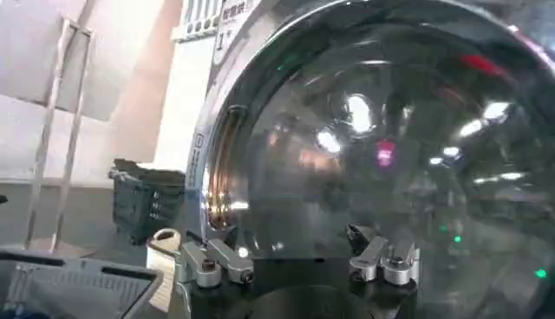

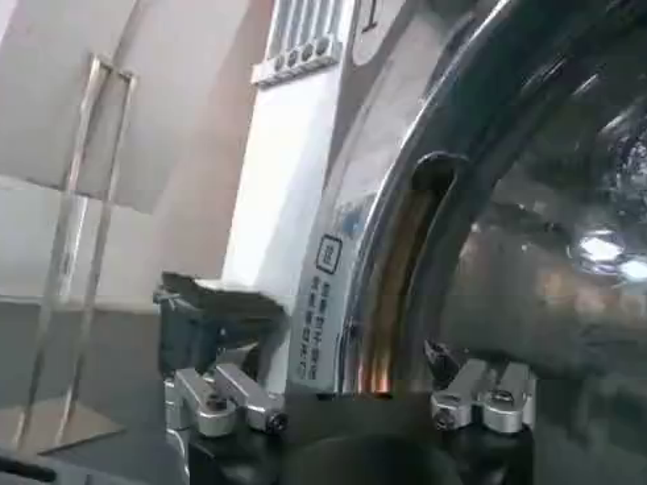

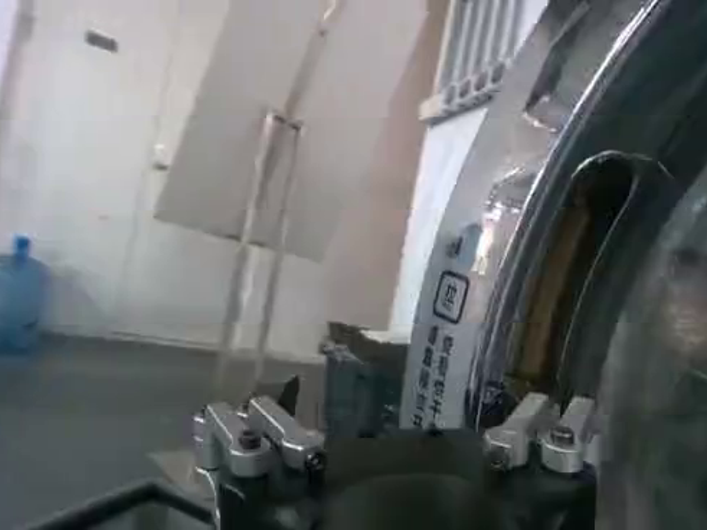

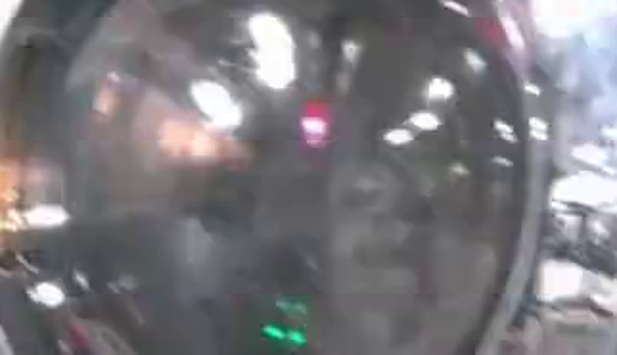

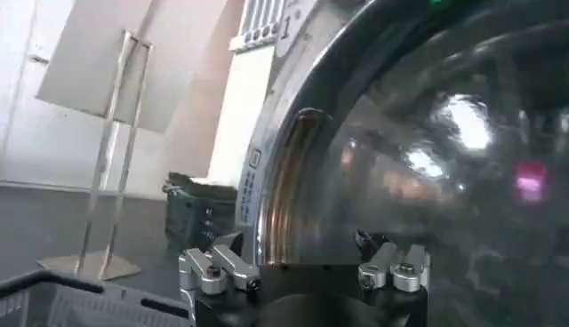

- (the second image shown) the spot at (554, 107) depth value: 23.3 centimeters
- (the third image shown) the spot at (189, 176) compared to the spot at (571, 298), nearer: The spot at (571, 298)
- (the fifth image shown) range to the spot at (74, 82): 117.3 centimeters
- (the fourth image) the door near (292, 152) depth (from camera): 47.7 centimeters
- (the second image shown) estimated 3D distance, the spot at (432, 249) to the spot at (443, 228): 1.4 centimeters
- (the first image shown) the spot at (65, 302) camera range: 72.5 centimeters
